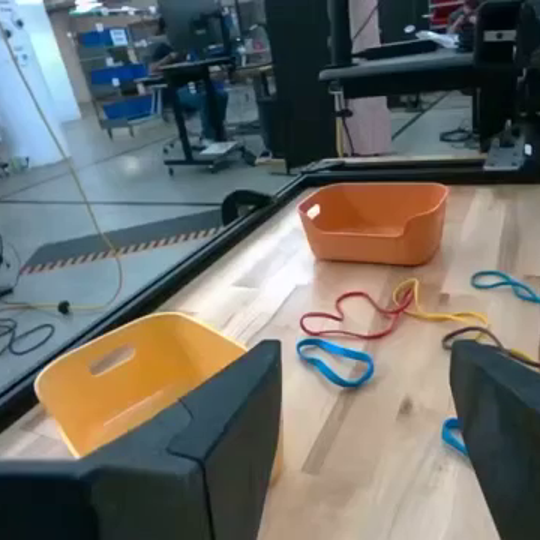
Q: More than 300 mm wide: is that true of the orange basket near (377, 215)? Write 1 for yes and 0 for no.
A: 0
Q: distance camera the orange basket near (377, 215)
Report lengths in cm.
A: 58.7
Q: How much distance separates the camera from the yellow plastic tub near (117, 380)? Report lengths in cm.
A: 34.3
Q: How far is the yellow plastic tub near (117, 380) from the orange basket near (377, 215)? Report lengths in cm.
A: 35.4
